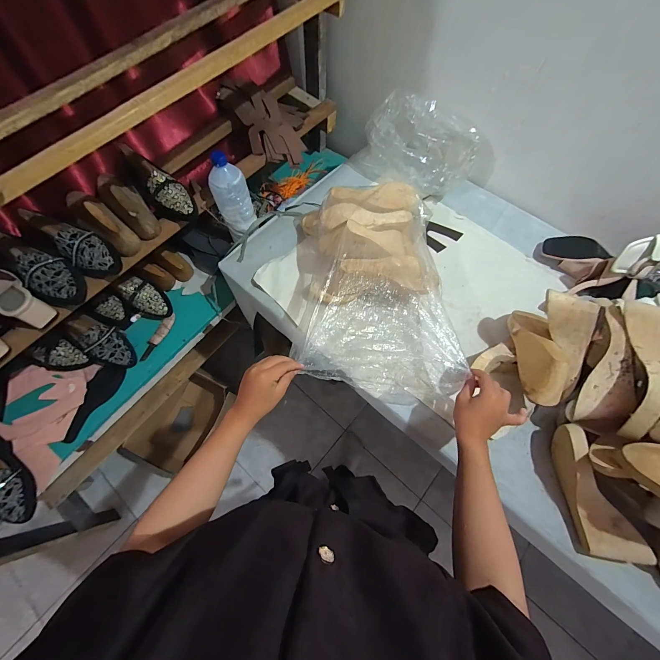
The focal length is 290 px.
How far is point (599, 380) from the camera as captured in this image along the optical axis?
51.0 centimetres

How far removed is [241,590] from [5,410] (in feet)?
2.906

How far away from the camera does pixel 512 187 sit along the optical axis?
804 millimetres

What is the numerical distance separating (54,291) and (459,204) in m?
0.976

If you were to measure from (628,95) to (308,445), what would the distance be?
4.695 feet

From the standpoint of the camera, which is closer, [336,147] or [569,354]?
[569,354]

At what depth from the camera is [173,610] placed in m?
0.200

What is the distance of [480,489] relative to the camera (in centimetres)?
41.7

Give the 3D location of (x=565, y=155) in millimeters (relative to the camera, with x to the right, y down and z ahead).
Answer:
(563, -417, 704)

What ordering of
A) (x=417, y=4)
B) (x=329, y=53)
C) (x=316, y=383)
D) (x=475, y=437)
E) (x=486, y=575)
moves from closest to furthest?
1. (x=486, y=575)
2. (x=475, y=437)
3. (x=417, y=4)
4. (x=329, y=53)
5. (x=316, y=383)

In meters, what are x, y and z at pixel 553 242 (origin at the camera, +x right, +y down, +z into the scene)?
(0.569, -0.223, 0.748)

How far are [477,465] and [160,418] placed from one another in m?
1.314

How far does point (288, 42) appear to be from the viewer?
0.888 metres

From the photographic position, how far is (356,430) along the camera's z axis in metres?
1.326

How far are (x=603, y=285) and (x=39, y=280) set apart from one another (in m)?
1.186

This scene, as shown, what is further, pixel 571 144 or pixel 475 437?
pixel 571 144

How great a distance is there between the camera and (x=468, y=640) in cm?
21.7

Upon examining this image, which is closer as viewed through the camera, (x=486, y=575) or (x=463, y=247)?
(x=486, y=575)

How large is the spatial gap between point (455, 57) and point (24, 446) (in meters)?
1.364

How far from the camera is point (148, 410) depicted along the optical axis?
112.0cm

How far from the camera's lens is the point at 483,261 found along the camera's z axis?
75.0cm

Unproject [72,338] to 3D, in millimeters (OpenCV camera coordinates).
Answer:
(-637, 21, 727)

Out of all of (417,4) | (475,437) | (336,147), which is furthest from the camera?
(336,147)
